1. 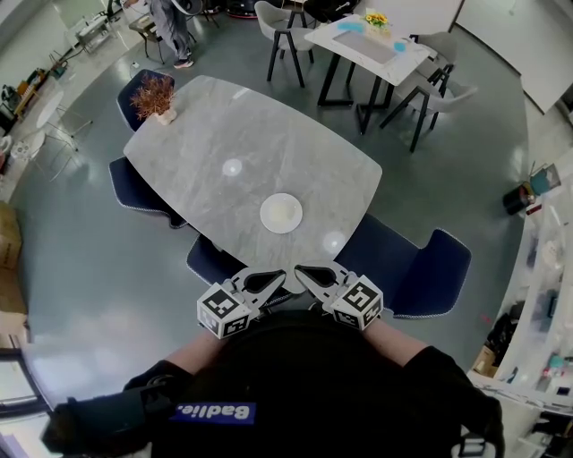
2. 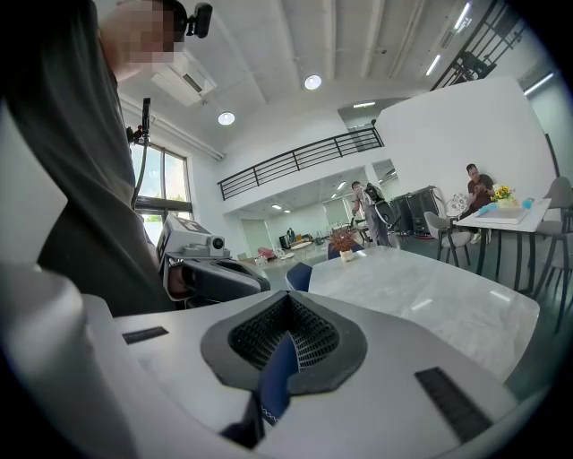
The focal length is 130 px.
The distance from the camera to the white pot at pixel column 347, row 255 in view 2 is 94 centimetres.
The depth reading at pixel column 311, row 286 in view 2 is 75 centimetres.
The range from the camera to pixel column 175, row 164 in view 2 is 375 centimetres.
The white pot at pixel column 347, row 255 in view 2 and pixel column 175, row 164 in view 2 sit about 573 centimetres from each other.
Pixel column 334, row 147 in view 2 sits 412 centimetres from the camera.
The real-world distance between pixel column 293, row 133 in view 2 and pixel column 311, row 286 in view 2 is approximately 508 centimetres.
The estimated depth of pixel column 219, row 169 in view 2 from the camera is 499 centimetres.
